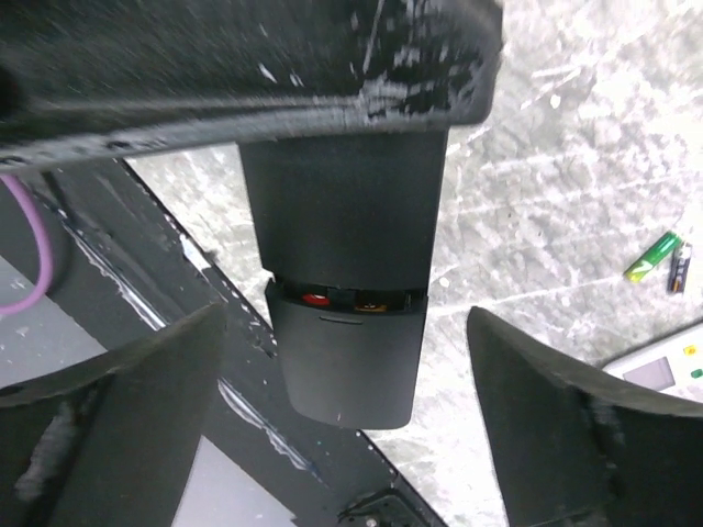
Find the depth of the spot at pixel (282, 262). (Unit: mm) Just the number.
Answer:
94
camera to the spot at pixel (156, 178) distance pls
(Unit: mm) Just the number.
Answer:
289
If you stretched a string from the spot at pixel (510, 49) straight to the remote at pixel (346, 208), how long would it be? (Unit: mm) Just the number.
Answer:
232
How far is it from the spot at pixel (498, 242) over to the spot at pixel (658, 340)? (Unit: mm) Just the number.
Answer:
170
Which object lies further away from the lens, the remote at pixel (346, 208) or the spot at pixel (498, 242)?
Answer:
spot at pixel (498, 242)
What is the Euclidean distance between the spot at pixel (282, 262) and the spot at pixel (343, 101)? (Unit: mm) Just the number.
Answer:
44
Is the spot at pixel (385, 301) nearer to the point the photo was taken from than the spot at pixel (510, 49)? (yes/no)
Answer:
yes
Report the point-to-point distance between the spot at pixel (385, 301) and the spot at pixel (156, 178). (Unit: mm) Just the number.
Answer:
246
